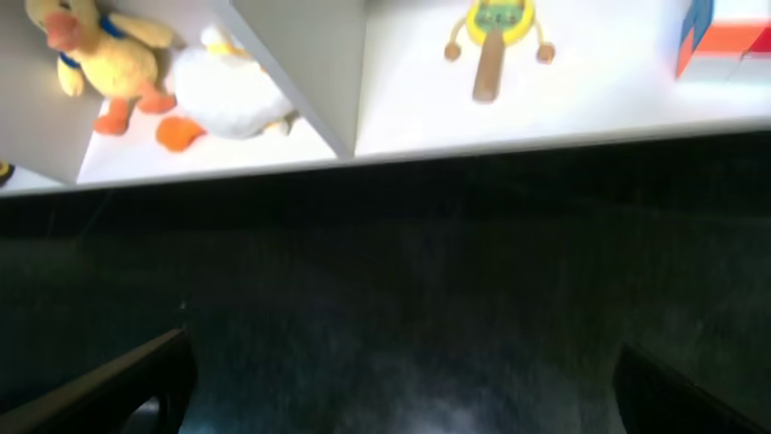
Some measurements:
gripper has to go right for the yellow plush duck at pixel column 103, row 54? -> No
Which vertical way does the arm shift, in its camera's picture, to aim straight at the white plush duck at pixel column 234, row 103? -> Up
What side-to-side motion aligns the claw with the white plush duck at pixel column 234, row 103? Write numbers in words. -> Five inches to the left
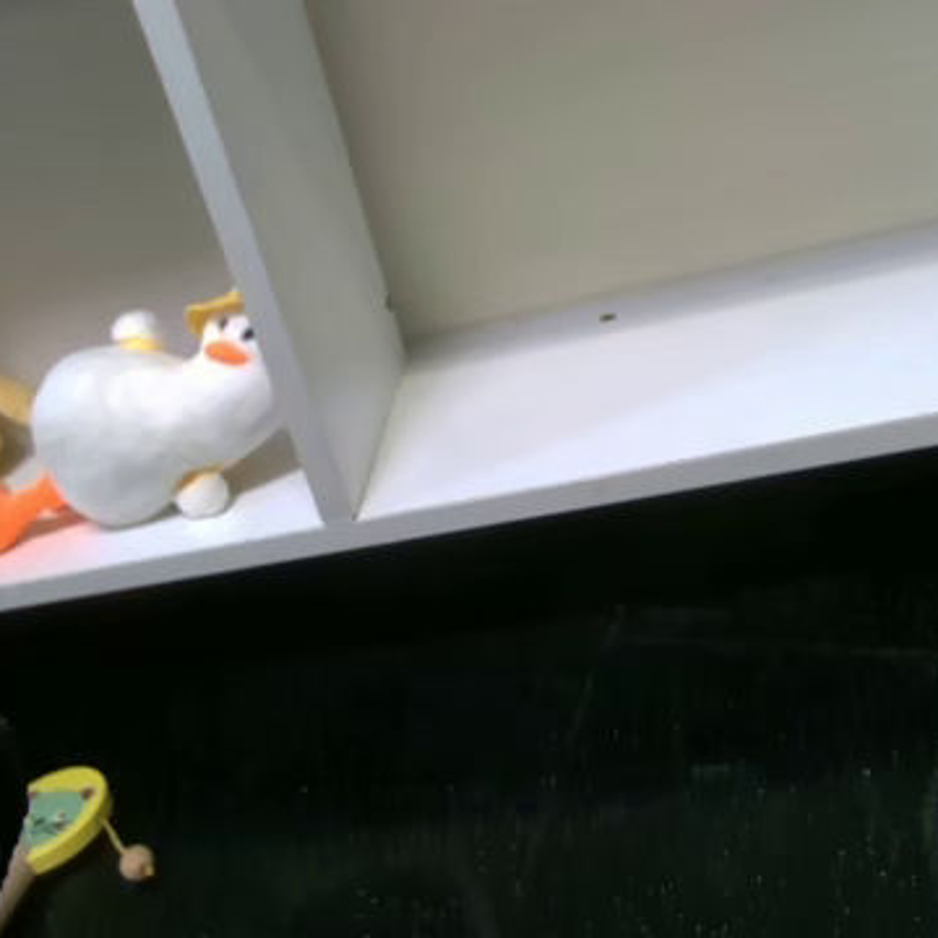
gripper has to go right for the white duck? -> No
